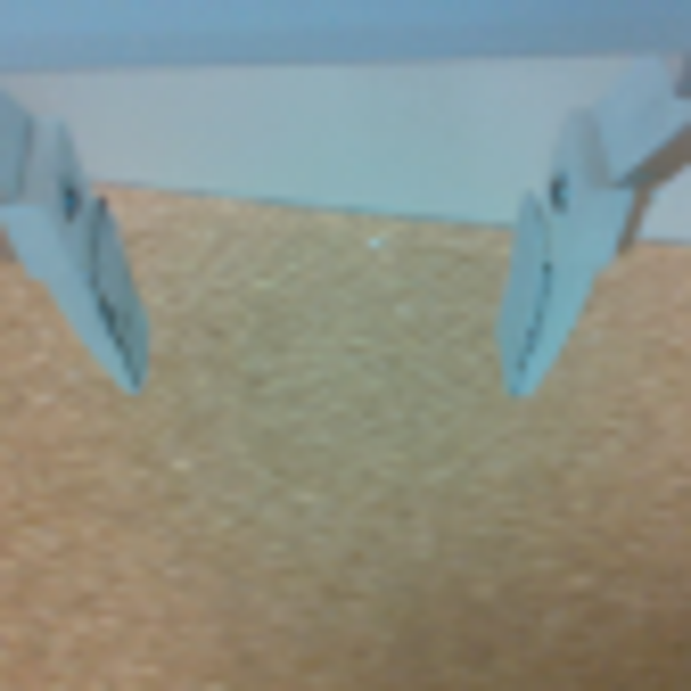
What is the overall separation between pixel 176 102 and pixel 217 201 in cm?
5.9

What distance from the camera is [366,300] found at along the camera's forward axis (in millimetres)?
441

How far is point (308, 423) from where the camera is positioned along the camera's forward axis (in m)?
0.399

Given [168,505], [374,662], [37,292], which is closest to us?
[374,662]

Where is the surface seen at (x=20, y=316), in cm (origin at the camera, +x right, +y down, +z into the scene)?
(-16.8, -1.5, 43.9)

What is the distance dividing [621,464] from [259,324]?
0.184 metres

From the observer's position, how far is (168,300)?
44.4 cm

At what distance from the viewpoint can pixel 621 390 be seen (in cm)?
40.7

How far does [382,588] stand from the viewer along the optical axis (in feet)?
1.160

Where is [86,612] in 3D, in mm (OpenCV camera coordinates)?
(-107, 107, 349)

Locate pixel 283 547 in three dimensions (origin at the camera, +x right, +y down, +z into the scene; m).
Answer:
(-0.029, 0.084, 0.364)

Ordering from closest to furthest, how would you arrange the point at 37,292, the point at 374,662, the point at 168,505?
the point at 374,662 < the point at 168,505 < the point at 37,292

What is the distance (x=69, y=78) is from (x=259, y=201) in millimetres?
115

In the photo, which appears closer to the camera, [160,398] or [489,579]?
[489,579]

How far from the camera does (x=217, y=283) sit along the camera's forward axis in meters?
0.449

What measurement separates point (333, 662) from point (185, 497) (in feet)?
0.315

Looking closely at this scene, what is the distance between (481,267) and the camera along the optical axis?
45.3 centimetres

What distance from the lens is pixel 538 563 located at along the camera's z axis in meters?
0.359

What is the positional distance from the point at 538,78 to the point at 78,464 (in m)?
0.276

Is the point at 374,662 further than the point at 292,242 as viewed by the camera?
No

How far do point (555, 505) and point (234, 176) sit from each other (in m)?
0.247

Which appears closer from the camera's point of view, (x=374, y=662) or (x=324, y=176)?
(x=374, y=662)

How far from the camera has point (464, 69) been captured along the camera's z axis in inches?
16.25
